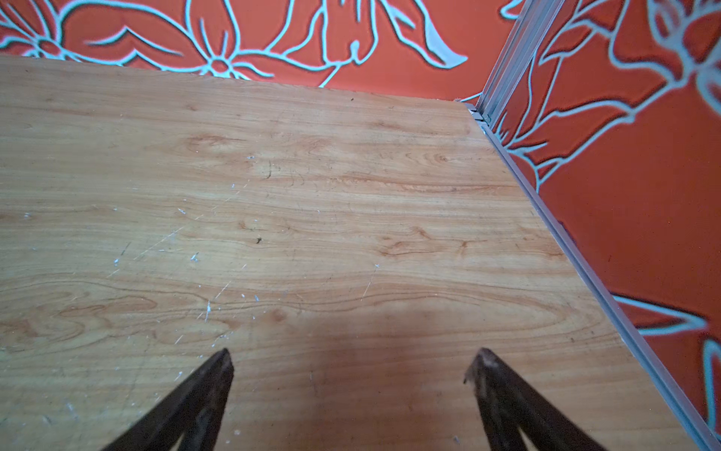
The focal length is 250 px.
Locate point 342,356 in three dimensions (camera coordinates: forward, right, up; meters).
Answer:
(0.163, -0.006, -0.083)

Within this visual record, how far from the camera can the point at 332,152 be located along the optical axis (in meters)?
0.30

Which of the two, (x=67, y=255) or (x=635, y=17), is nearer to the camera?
(x=67, y=255)

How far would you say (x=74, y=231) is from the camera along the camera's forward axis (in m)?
0.19

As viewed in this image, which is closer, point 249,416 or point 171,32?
point 249,416

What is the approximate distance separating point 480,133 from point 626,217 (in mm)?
183

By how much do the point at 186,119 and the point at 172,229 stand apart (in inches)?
6.28

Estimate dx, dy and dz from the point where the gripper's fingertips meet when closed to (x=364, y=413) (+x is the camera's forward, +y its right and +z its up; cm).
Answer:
(5.1, 0.8, -5.5)

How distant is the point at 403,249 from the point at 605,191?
0.844 feet

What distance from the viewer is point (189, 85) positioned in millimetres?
348

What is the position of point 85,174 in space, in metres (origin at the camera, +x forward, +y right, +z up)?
(0.229, -0.241, 0.037)

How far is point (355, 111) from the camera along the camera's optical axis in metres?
0.36

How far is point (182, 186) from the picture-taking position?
235mm

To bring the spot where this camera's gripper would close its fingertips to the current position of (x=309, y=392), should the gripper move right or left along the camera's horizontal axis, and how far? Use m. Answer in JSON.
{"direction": "left", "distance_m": 0.024}

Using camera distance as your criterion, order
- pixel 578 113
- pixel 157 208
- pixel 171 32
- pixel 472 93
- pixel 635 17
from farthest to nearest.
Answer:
1. pixel 472 93
2. pixel 171 32
3. pixel 578 113
4. pixel 635 17
5. pixel 157 208

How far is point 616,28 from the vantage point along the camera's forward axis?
28.0 cm

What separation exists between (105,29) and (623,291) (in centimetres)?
71.9

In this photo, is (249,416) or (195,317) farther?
(195,317)

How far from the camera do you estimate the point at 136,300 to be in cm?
16.8

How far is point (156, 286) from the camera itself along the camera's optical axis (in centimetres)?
17.5

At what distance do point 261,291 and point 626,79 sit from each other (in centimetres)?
41.4

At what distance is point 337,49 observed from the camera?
1.291ft

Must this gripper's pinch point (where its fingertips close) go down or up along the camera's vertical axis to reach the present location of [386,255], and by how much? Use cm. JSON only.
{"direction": "up", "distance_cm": 2.1}

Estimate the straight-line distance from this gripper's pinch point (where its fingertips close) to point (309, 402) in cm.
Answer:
7.4

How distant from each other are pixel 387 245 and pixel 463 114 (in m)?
0.29

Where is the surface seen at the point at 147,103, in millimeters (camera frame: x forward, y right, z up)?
(310, -251, 132)

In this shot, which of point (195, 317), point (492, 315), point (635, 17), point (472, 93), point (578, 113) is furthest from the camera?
point (472, 93)
